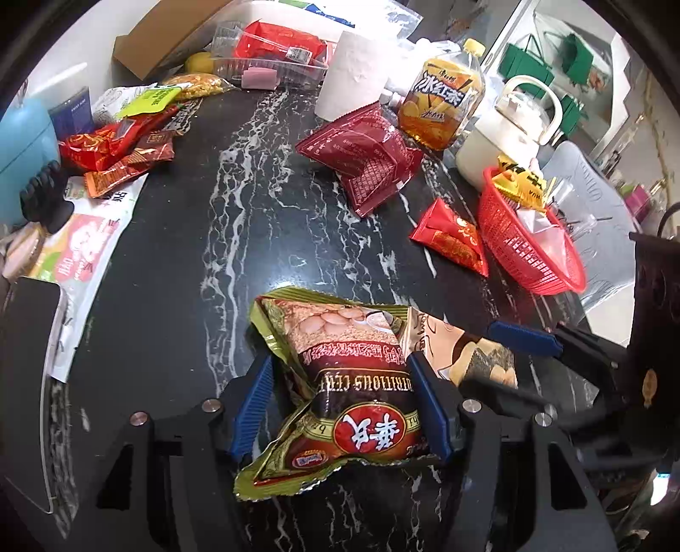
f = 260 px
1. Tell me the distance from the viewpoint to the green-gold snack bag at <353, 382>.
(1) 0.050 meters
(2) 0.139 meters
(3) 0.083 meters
3
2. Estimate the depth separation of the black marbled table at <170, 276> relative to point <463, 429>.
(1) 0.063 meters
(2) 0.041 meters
1
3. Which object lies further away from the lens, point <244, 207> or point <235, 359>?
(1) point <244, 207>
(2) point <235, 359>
1
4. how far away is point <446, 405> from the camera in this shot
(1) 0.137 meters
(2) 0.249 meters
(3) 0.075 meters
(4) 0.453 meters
3
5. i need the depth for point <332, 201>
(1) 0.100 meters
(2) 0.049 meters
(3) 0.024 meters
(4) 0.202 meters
4
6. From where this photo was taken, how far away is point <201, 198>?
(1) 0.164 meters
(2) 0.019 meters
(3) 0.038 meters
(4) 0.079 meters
1
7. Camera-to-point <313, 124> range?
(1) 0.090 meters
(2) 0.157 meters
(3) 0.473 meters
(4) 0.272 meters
4
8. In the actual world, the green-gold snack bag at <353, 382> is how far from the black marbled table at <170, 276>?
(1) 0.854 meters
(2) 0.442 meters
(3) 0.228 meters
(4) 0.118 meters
4
